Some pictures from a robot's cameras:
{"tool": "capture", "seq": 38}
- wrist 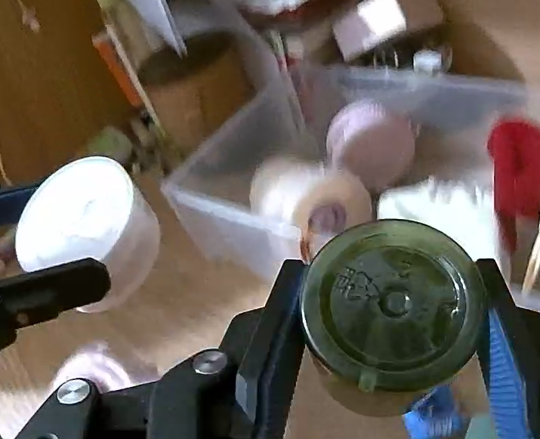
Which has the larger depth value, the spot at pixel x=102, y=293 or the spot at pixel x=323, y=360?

spot at pixel x=102, y=293

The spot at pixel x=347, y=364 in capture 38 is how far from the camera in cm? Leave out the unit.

9.2

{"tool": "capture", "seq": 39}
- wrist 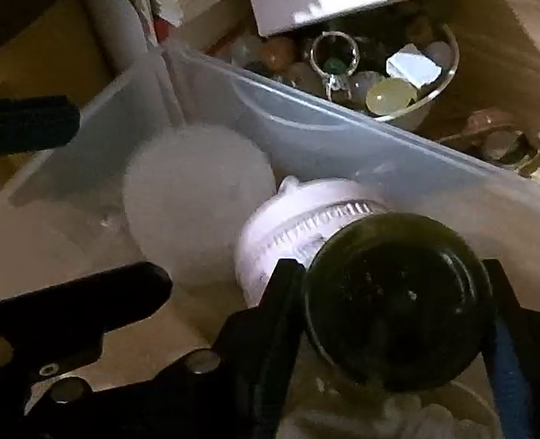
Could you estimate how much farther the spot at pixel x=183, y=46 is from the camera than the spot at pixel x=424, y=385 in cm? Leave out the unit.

10.4

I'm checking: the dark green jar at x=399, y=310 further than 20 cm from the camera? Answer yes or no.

No.

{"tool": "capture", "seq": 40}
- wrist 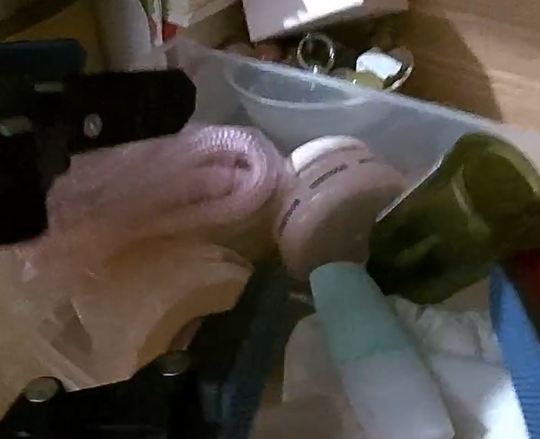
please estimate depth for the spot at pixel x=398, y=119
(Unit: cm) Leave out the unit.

18.6

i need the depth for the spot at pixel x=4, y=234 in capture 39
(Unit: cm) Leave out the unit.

16.2

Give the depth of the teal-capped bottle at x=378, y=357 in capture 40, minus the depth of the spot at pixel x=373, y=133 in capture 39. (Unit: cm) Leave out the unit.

-2.3

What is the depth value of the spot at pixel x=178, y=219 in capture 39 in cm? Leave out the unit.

18.4

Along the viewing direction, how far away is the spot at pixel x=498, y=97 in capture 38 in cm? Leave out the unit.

27.1

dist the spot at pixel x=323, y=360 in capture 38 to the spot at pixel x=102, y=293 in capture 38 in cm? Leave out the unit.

11.0

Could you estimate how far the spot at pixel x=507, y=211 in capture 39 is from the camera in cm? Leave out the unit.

13.5

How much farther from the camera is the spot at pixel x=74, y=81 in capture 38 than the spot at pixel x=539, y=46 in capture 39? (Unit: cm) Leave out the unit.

29.7

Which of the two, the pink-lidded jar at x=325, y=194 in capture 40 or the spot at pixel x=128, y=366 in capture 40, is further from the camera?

pink-lidded jar at x=325, y=194 in capture 40

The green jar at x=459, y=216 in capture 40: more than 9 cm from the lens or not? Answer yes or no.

Yes.

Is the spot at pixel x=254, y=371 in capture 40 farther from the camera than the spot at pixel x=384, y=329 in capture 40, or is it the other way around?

spot at pixel x=384, y=329 in capture 40

